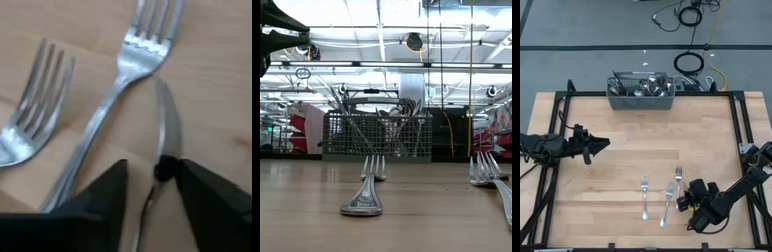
**Is the fork at 118,91 leftwards compared to the claw? (Y/N)**
Y

**Needed: the hand-frame displacement taking the fingertips to the knife at 164,133.**
Go 0.3 cm to the right, 2.0 cm up and 0.8 cm back.

**Find the depth of the fork at 118,91.**
Roughly 10.1 cm from the viewpoint.

